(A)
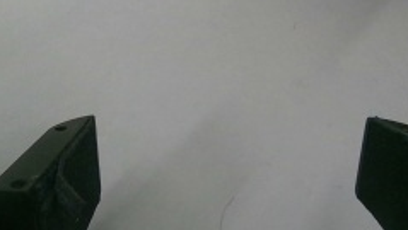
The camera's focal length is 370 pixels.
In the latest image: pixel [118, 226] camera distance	4.9 in
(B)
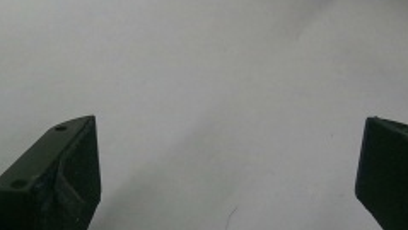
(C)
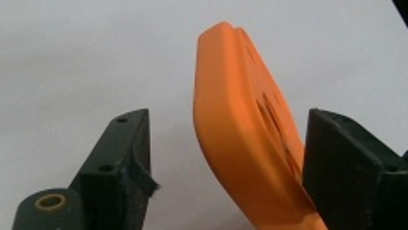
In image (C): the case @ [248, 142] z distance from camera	3.7 in
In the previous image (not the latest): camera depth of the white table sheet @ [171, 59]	6.7 in
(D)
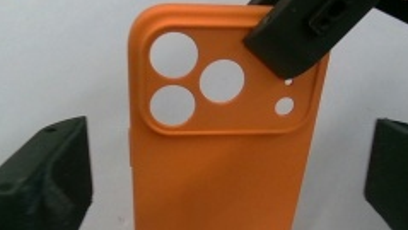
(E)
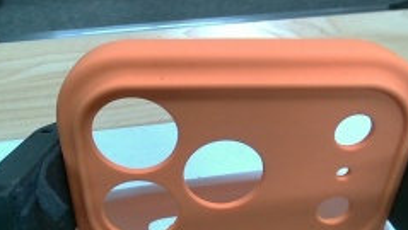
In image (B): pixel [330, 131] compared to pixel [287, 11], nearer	pixel [330, 131]
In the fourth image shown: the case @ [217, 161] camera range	5.9 in
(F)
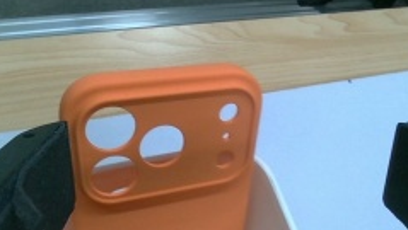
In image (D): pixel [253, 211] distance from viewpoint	6.4 in
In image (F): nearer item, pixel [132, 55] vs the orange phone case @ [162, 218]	the orange phone case @ [162, 218]
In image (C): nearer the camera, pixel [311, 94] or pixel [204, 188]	pixel [204, 188]
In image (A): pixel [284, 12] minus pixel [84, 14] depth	1.6 in
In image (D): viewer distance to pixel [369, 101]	13.7 in
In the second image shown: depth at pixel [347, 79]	7.9 in
